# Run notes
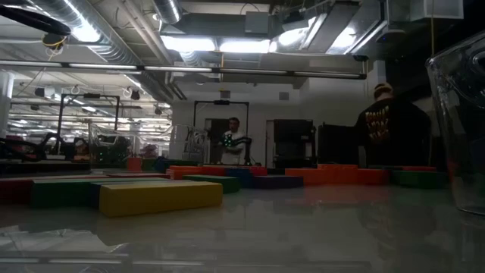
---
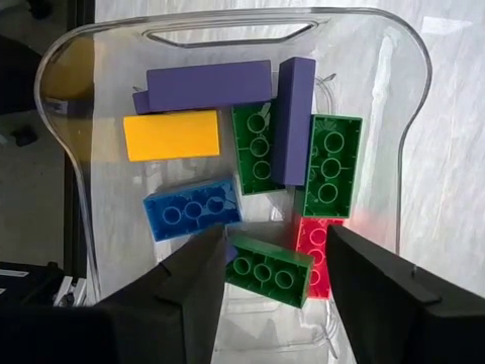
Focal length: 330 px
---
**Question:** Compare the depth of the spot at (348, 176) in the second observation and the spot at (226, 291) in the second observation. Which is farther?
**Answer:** the spot at (226, 291) in the second observation

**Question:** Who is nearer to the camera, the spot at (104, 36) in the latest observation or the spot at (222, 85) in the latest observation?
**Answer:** the spot at (222, 85) in the latest observation

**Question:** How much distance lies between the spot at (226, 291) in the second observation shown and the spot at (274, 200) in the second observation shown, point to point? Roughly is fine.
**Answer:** roughly 4 in

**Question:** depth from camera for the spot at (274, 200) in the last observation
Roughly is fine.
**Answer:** roughly 10 in

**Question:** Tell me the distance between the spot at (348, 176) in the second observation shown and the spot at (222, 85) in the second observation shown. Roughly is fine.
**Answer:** roughly 4 in

